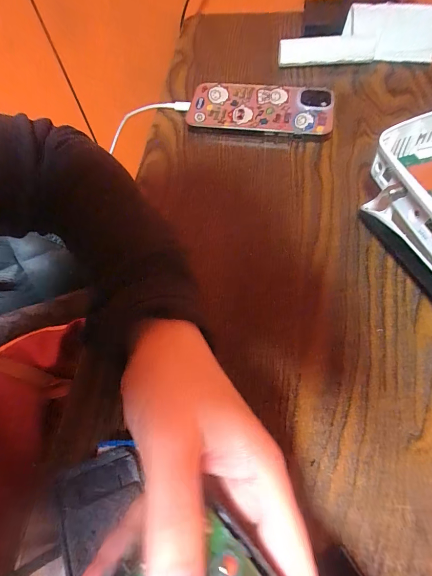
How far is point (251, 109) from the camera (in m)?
0.301
